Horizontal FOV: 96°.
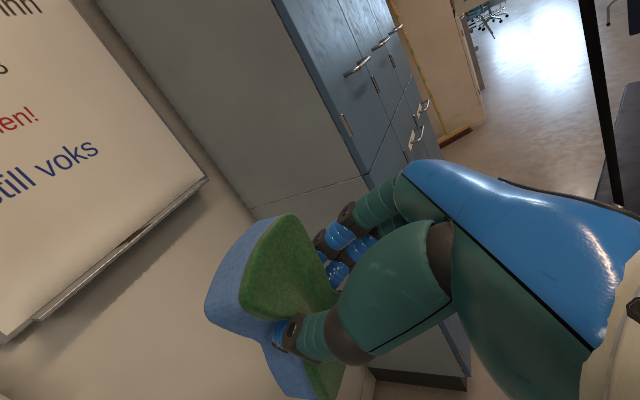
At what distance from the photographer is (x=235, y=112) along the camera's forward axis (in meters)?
0.685

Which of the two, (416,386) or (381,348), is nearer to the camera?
(381,348)

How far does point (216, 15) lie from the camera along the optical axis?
1.857 ft

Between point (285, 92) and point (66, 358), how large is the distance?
0.619 m

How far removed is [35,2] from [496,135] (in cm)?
271.1

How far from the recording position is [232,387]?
2.360 feet

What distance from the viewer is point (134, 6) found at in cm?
61.5

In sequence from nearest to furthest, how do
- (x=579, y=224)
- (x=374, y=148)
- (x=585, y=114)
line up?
1. (x=579, y=224)
2. (x=374, y=148)
3. (x=585, y=114)

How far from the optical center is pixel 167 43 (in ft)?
2.100

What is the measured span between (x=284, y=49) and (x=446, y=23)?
92.45 inches

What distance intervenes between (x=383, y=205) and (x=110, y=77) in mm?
740

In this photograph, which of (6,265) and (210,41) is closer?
(6,265)

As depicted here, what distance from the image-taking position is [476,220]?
72 millimetres

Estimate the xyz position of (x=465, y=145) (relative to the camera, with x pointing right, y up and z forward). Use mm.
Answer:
(1255, 470, 2504)

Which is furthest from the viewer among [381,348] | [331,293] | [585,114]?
[585,114]

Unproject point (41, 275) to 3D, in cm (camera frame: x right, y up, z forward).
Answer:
(-45.6, -12.3, 47.5)

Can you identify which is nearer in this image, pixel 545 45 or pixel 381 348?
pixel 381 348

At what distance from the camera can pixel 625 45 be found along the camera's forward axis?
8.325 feet

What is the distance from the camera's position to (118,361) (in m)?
0.545

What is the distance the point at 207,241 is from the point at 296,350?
0.690 meters

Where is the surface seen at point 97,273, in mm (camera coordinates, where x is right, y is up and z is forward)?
(-382, -126, 499)

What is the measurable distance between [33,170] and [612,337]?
70.2cm

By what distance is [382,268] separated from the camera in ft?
0.282
